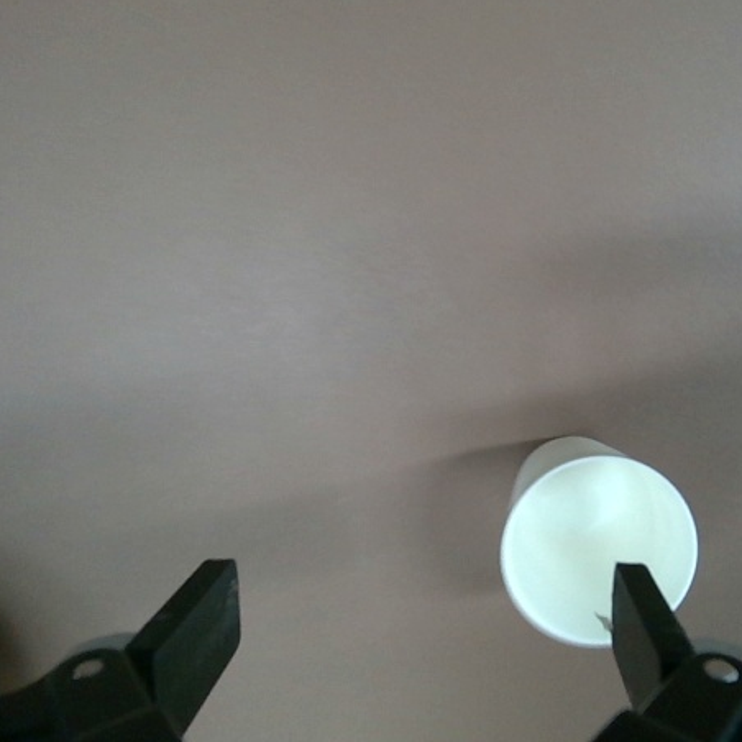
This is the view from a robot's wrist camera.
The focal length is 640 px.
How far does the TCP still need to travel forward to reach the level of the cup at column 600, row 550? I need it in cm.
15.1 cm
How far is the cup at column 600, row 550 displaced sideways from the gripper fingers? I need it in cm.
7.8 cm right
